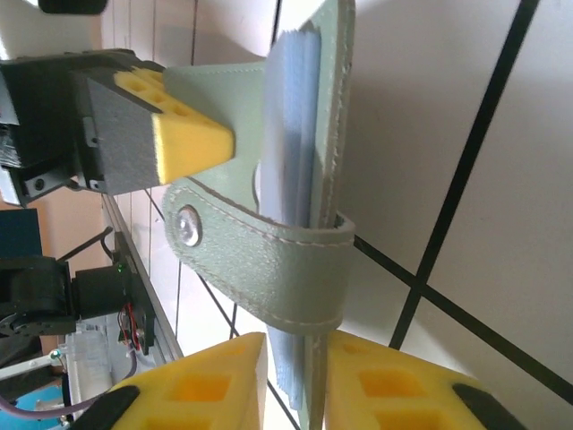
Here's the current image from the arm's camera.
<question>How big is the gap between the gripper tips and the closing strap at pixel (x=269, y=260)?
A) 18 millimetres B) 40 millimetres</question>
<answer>B</answer>
